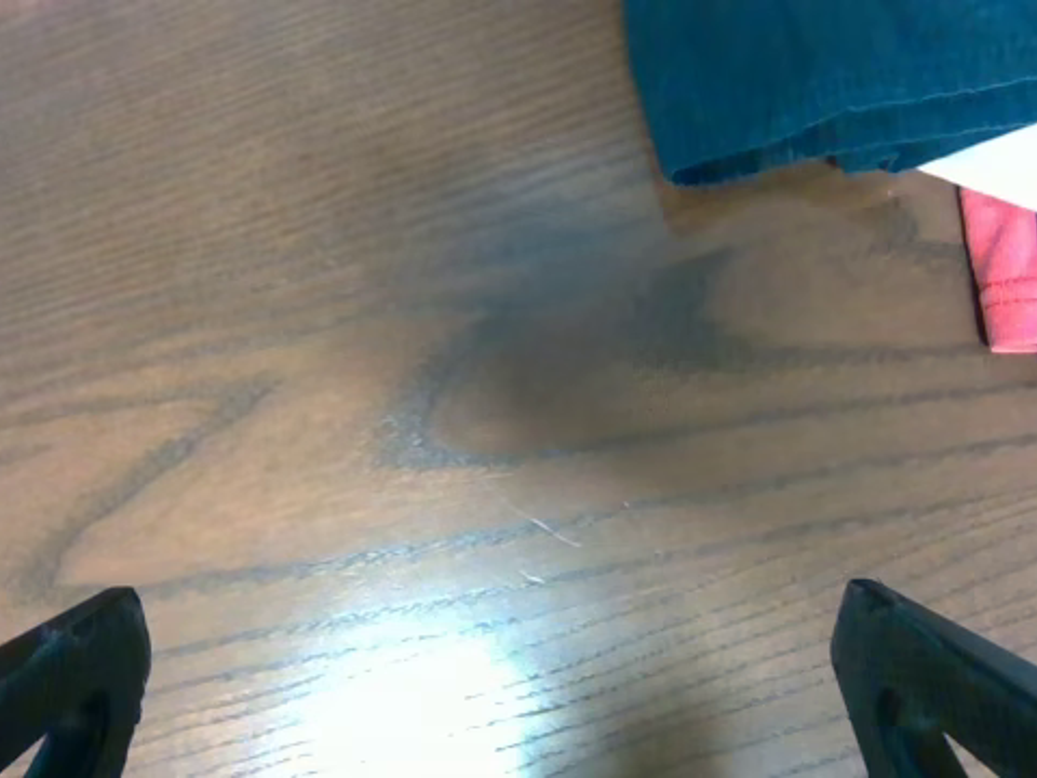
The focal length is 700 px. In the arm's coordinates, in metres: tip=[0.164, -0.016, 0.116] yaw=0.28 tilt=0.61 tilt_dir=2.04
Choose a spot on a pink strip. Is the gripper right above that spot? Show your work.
Pink strip: pixel (1014, 273)
Spot straight below the gripper: (539, 564)
Gap right in the picture ≈ 0.141 m
Gap up in the picture ≈ 0.086 m
Picture right, in the arm's axes = (cos(yaw), sin(yaw)) = (cos(0.28), sin(0.28)) = (0.961, 0.276)
Picture up, in the arm's axes = (-sin(yaw), cos(yaw)) = (-0.276, 0.961)
Move = gap right × picture right + gap up × picture up = 0.141 × (0.961, 0.276) + 0.086 × (-0.276, 0.961) = (0.112, 0.122) m
Goal = tip + move = (0.164, -0.016) + (0.112, 0.122) = (0.276, 0.106) m
Distance to move = √(0.112² + 0.122²) = 0.166 m
Lined up (within 0.02 m)? 0.166 ≥ 0.02, so no
